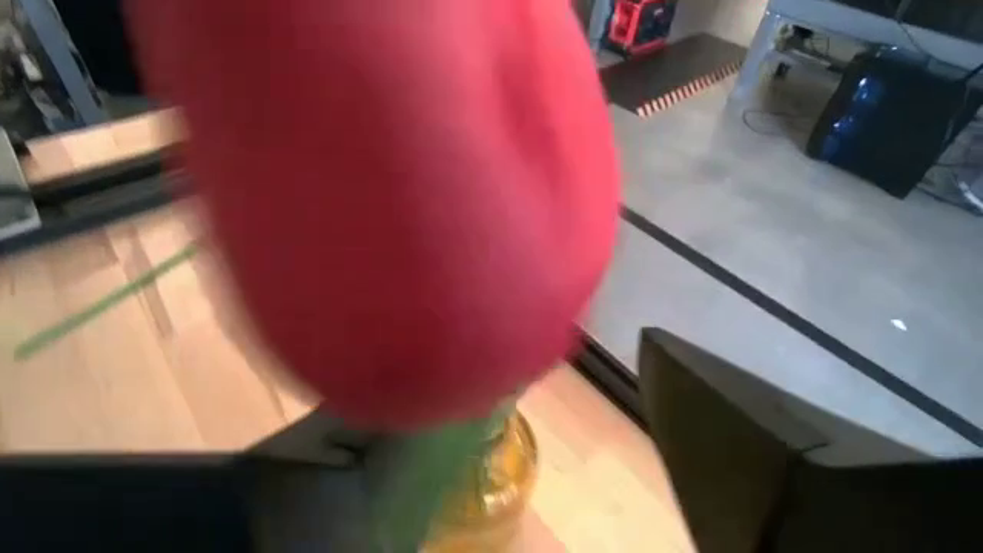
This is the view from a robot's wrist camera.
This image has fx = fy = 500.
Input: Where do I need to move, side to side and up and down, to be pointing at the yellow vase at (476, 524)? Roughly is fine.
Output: 0.02m left; 0.14m down.
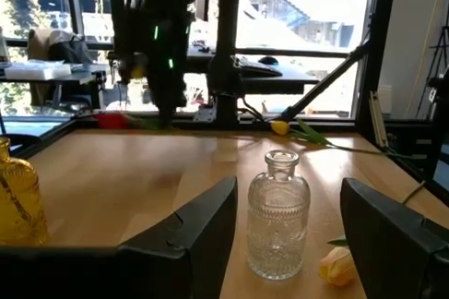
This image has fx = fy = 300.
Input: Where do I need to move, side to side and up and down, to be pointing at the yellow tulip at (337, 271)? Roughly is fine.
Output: 0.07m right; 0.18m down.
